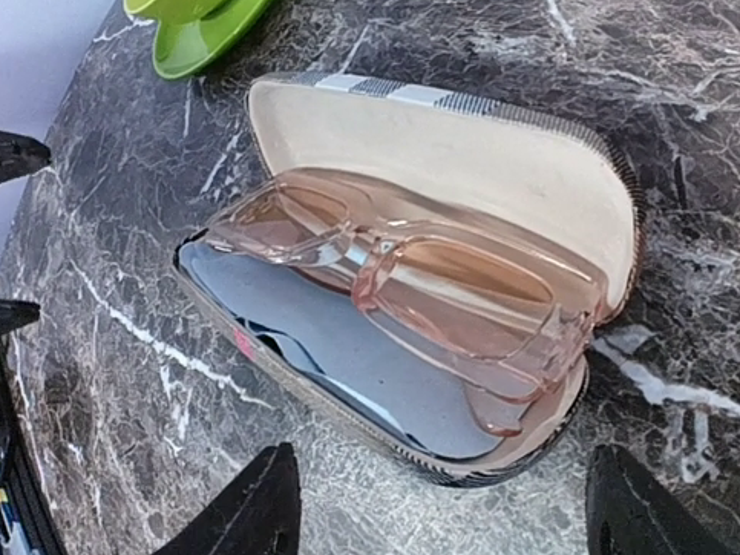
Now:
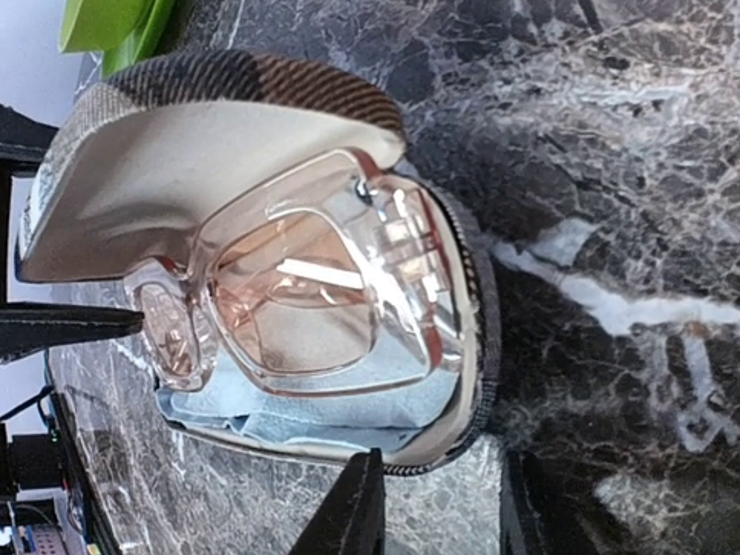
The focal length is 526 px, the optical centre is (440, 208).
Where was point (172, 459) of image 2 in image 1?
[165, 433]
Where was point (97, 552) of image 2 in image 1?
[4, 498]
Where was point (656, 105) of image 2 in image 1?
[710, 267]
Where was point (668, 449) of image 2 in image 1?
[672, 479]
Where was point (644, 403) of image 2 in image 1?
[662, 449]
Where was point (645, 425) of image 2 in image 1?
[660, 462]
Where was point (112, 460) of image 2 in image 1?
[66, 416]
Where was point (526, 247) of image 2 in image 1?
[602, 336]
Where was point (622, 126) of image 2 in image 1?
[686, 275]
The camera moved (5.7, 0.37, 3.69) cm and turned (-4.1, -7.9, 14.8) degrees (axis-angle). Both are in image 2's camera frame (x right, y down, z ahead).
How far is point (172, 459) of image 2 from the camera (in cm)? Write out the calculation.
Same point in image 1: (165, 433)
Lens distortion: too large to triangulate
Estimated depth ~ 22.0 cm
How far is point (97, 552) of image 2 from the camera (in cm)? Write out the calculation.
Same point in image 1: (4, 498)
Lens distortion: too large to triangulate
Estimated depth ~ 37.7 cm
